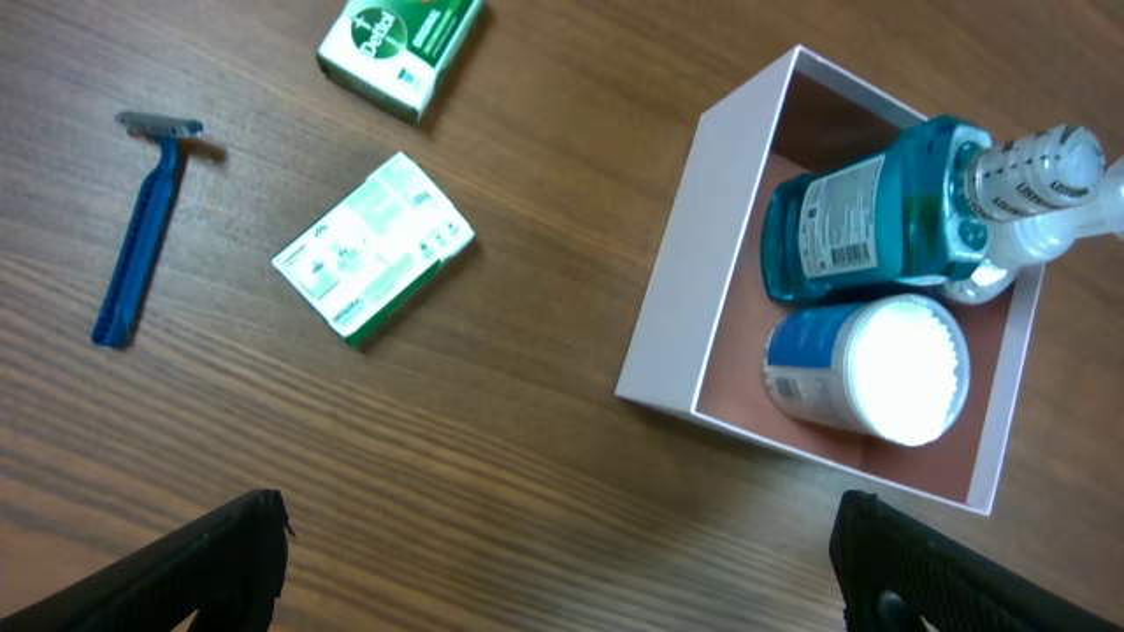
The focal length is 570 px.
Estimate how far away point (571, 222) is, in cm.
33.8
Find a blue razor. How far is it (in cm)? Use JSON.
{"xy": [153, 125], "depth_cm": 26.5}
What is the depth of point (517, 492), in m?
0.321
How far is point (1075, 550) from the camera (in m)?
0.443
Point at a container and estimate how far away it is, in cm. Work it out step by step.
Position in the image: (868, 367)
Opposite edges: (851, 430), (885, 299)
Size in the image = √((885 − 851)² + (430 − 299)²) = 135 px
Actual size ≈ 7.3 cm
Distance from the camera = focal length × actual size ÷ size in the image = 570 × 7.3 ÷ 135 = 30.8 cm
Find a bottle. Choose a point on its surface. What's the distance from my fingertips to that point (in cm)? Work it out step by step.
Where the fingertips would meet: at (556, 518), depth ≈ 9.5 cm
Bottle: at (875, 225), depth ≈ 27.9 cm
Forward = object depth − fingertip depth = 27.9 − 9.5 = 18.4 cm
Right of the fingertips ≈ 15.5 cm
Down from the fingertips ≈ -7.9 cm
Straight-line distance = √(forward² + right² + down²) = √(18.4² + 15.5² + (-7.9)²) = 25.3 cm
